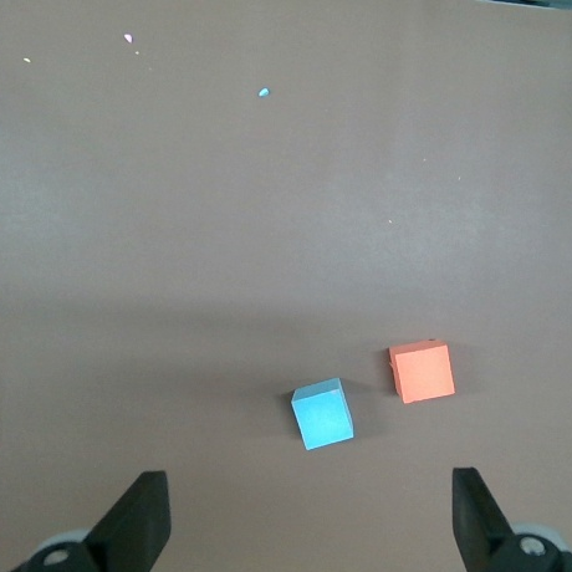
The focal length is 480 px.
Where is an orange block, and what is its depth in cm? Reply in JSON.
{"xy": [422, 371], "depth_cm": 55.8}
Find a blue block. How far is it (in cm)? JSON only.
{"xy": [323, 414], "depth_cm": 56.3}
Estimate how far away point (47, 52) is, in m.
0.580
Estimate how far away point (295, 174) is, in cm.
59.7
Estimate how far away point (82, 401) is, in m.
0.612
